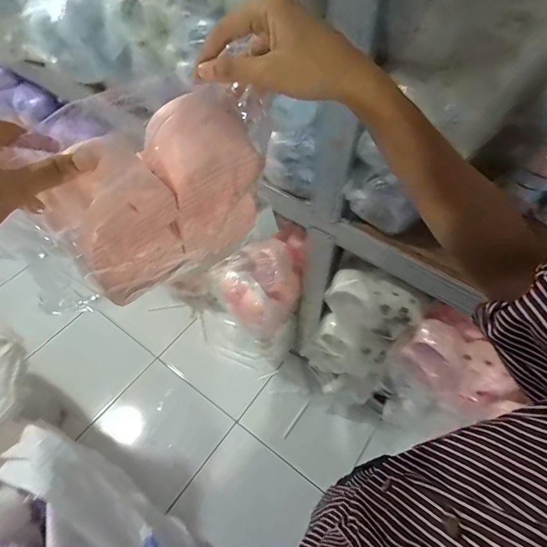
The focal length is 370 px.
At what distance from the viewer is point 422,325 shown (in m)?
0.841

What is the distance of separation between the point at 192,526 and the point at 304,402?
19.84 inches

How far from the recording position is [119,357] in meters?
1.449

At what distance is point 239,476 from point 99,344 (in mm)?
705

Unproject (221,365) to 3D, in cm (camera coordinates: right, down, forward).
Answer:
(-19.8, 35.3, 143.6)

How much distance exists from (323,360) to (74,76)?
0.960m

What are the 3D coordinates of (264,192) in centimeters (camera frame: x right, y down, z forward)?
(-2.0, -18.5, 85.4)

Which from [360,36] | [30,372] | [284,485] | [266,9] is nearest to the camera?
[266,9]

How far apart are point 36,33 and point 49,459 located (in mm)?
892

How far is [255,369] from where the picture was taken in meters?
1.428

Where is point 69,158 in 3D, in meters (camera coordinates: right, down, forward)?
(-0.123, -0.069, 0.225)

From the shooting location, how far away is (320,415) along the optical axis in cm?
129.3

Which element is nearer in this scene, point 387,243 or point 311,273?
point 387,243

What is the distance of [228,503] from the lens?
3.829ft

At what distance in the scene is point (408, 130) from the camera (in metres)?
0.267

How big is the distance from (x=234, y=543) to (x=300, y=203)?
39.67 inches

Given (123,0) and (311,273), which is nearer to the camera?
(123,0)

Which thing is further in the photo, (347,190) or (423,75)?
(347,190)

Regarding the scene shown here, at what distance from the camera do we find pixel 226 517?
114.5 centimetres

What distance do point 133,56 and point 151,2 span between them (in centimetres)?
14.6

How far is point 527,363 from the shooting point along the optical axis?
0.971 ft

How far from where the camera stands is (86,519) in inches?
29.51

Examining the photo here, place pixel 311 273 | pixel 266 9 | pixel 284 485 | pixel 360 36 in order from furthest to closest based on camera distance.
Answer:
pixel 284 485 → pixel 311 273 → pixel 360 36 → pixel 266 9
